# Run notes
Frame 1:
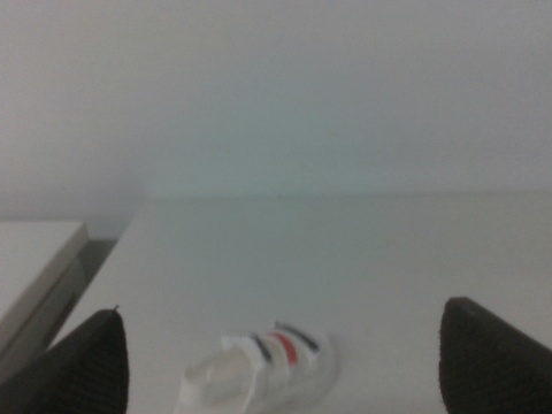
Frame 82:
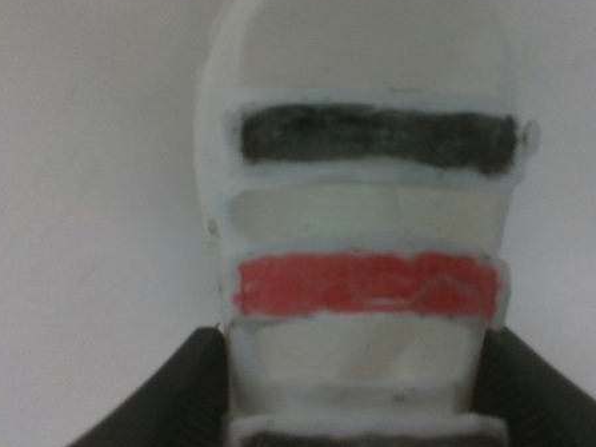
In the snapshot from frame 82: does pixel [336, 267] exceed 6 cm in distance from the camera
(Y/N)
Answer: Y
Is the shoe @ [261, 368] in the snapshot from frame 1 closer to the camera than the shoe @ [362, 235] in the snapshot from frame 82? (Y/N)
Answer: N
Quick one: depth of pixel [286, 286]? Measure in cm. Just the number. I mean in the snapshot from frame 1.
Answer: 49.1
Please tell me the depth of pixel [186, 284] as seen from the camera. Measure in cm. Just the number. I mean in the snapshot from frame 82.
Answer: 16.0
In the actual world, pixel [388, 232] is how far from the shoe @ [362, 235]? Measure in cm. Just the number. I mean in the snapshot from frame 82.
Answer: 0.5
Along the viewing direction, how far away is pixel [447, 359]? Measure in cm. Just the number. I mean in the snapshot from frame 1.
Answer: 11.5
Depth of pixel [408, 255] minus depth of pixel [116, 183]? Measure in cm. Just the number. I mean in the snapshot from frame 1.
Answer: -13.6
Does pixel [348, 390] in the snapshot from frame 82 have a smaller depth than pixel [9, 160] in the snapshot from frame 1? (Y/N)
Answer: Y
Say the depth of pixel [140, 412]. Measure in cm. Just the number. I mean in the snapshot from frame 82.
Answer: 8.9
